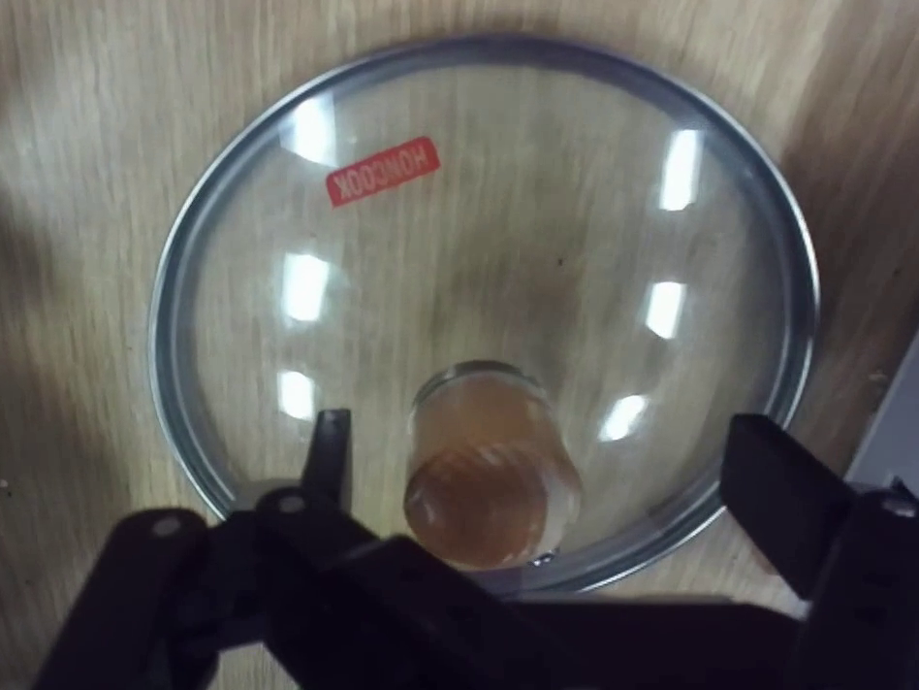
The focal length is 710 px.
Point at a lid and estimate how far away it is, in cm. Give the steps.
Pixel: (494, 200)
Opposite edges: (178, 218), (800, 390)
Size in the image = √((800 - 178)² + (390 - 218)²) = 645 px
Real size ≈ 17.0 cm
Distance = focal length · real size / size in the image = 710 · 17.0 / 645 = 18.7 cm
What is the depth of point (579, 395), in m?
0.201
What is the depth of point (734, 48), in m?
0.165
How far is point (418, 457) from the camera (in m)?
0.147
